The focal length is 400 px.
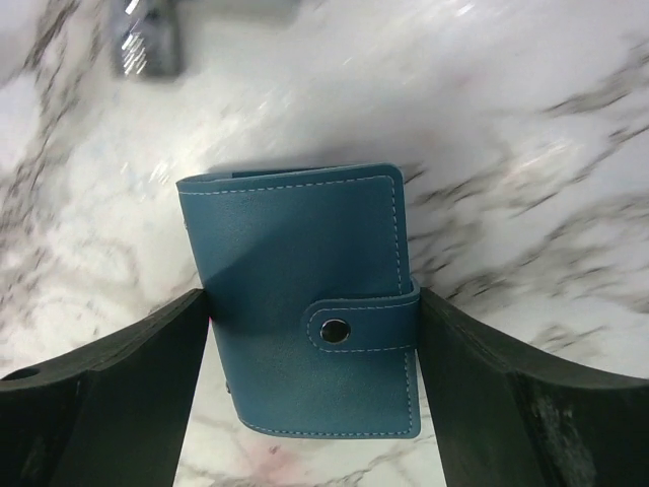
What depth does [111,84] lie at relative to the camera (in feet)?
0.463

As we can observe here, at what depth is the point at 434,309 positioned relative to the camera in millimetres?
119

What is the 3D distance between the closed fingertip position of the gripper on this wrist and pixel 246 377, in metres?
0.039

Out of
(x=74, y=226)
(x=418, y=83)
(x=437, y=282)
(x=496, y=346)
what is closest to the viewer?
(x=496, y=346)

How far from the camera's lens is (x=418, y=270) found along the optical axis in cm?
14.7

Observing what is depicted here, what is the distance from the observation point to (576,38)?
0.111 meters

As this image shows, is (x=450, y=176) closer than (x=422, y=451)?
Yes

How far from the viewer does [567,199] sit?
0.418ft

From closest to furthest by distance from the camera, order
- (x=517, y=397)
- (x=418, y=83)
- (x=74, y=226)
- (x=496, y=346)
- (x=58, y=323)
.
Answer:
(x=517, y=397) → (x=496, y=346) → (x=418, y=83) → (x=74, y=226) → (x=58, y=323)

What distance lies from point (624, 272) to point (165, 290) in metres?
0.175

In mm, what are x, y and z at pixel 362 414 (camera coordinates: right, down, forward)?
(13, 62, 147)

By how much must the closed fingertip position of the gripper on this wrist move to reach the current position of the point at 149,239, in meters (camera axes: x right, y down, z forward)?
(-0.067, -0.022, 0.015)

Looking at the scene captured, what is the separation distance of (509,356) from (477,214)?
0.064 m

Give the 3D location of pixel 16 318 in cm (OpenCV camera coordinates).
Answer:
(-15.5, 3.6, 19.7)

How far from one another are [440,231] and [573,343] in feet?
0.217

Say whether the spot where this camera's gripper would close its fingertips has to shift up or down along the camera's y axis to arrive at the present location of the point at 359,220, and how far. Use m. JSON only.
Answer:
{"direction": "up", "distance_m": 0.027}

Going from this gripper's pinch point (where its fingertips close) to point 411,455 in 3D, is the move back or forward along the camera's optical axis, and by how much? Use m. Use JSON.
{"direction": "forward", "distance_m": 0.034}

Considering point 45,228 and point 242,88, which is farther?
point 45,228

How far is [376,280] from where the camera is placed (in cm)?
12.6

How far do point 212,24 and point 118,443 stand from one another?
12.1 cm

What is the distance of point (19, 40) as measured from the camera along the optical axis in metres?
0.141

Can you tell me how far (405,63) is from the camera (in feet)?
0.398

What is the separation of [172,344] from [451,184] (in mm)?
99

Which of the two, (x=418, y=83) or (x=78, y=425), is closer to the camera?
(x=78, y=425)

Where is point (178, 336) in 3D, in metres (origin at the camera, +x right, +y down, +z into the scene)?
(-0.042, 0.026, 0.114)

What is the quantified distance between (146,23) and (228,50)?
0.98 inches

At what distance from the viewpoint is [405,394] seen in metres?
0.141
